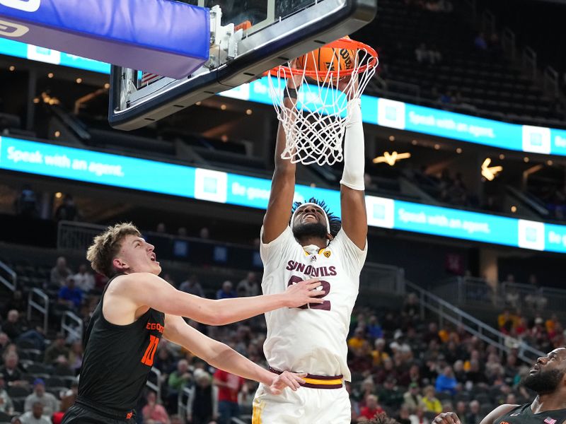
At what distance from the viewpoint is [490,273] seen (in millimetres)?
30734

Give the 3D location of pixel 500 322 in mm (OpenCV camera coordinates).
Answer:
(5490, 2794, 24641)

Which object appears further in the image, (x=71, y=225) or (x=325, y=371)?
(x=71, y=225)

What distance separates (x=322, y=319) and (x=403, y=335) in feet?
51.1

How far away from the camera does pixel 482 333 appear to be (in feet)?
83.7

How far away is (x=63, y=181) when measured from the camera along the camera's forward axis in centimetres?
2208

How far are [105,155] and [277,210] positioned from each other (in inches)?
664

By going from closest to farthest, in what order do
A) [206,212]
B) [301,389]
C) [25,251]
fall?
1. [301,389]
2. [25,251]
3. [206,212]

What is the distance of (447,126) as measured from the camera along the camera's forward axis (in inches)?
1107

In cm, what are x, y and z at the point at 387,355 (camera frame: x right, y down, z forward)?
(201, 277, 1877)

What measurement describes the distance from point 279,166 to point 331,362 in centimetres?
129

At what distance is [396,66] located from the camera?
100 ft

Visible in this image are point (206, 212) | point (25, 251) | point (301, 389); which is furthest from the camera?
point (206, 212)

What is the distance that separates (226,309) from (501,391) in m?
13.6

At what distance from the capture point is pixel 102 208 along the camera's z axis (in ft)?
88.6

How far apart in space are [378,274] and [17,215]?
31.0 ft

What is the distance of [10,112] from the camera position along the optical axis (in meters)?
26.4

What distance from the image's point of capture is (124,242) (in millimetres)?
5297

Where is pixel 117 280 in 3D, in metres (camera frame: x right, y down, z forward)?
(-0.85, 0.35, 5.00)

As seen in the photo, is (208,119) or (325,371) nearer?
(325,371)

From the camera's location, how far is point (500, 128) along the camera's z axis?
2895cm

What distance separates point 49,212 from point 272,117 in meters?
7.23

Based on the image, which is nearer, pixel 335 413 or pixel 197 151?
pixel 335 413
